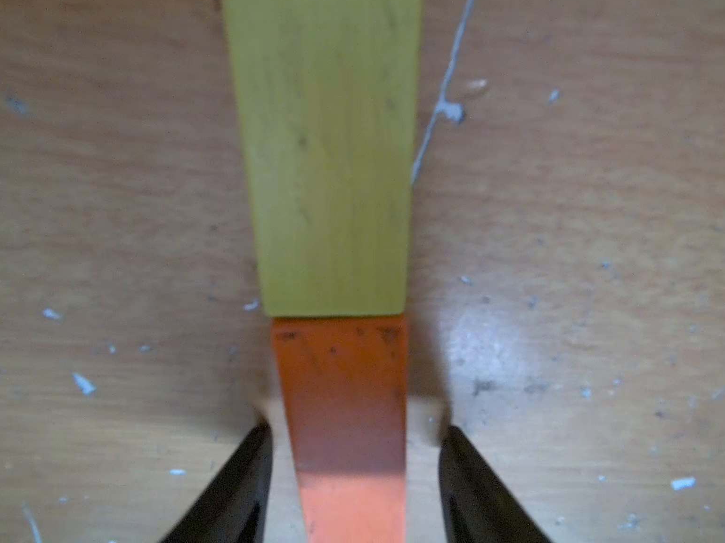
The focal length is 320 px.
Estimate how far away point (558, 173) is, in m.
0.067
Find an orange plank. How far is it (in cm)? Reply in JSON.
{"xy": [343, 357], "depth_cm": 7.1}
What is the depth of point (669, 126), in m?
0.064
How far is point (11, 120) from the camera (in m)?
0.061
